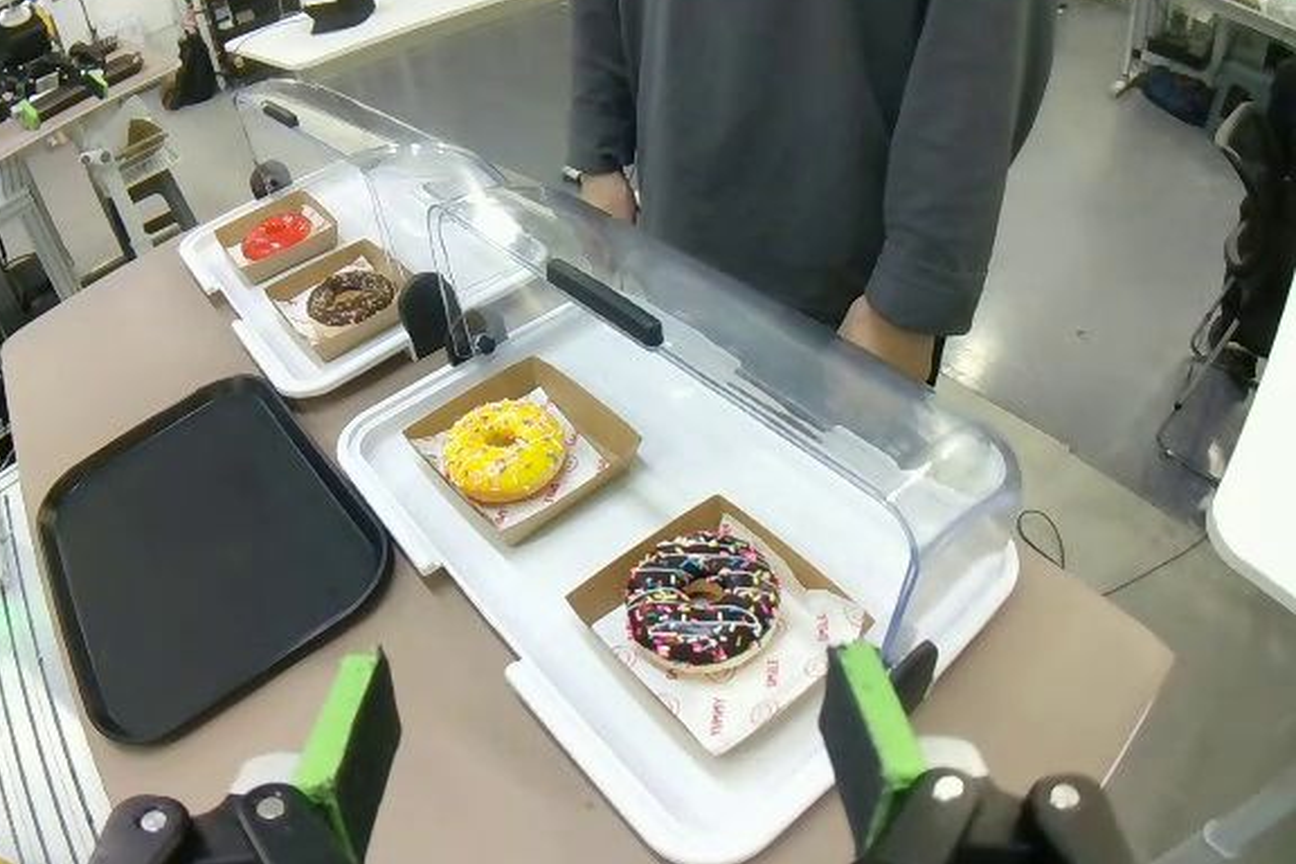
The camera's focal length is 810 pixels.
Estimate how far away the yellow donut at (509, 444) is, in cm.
59.9
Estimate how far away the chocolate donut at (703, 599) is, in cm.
48.3
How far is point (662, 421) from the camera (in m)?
0.64
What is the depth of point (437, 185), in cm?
59.6
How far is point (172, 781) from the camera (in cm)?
45.3
